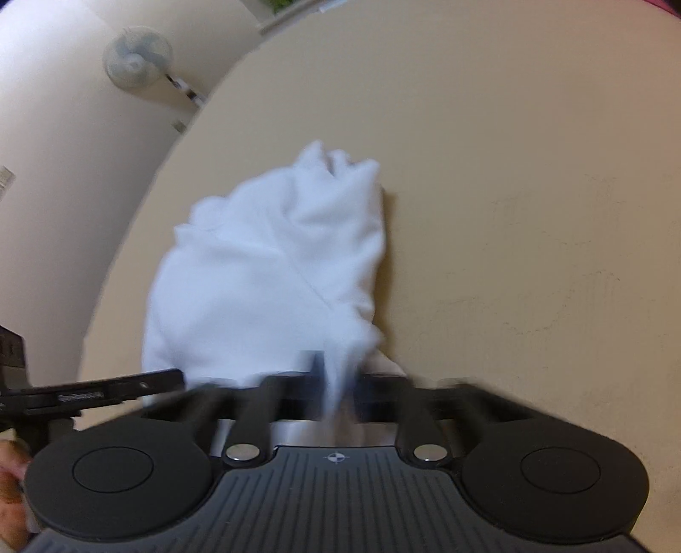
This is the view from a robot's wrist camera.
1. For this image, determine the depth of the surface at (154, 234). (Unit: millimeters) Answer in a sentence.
The depth of the surface at (154, 234) is 545 millimeters.
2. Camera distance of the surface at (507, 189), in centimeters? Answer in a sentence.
The surface at (507, 189) lies at roughly 20.7 centimeters from the camera.
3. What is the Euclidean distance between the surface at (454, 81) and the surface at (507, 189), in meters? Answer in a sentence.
The 3D distance between the surface at (454, 81) and the surface at (507, 189) comes to 0.191 meters.
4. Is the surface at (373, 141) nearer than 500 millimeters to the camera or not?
Yep.
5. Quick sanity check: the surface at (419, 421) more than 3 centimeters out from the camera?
Yep.
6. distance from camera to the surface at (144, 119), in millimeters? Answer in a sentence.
In camera coordinates, the surface at (144, 119) has a depth of 1574 millimeters.
